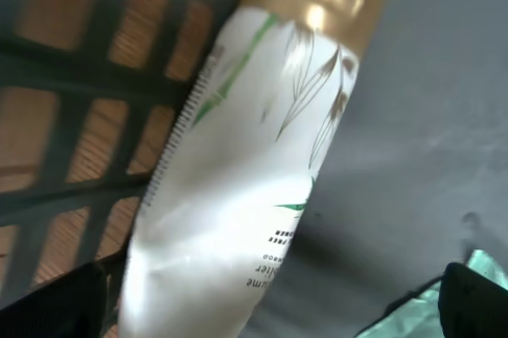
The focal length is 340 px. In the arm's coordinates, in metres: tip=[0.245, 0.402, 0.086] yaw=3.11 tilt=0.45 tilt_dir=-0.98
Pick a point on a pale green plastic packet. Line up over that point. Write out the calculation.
Pale green plastic packet: pixel (410, 329)
Spot straight below the gripper: (284, 253)
Offset right in the picture ≈ 0.046 m
Offset up in the picture ≈ -0.040 m
Picture right, in the arm's axes = (cos(yaw), sin(yaw)) = (cos(3.11), sin(3.11)) = (-1.000, 0.032)
Picture up, in the arm's axes = (-sin(yaw), cos(yaw)) = (-0.032, -1.000)
Move = offset right × picture right + offset up × picture up = 0.046 × (-1.000, 0.032) + (-0.040) × (-0.032, -1.000) = (-0.045, 0.041) m
Target = tip + move = (0.245, 0.402) + (-0.045, 0.041) = (0.200, 0.443) m
Length of the move = √((-0.045)² + 0.041²) = 0.061 m
Lined up before moving (within 0.02 m)? 0.061 ≥ 0.02, so no
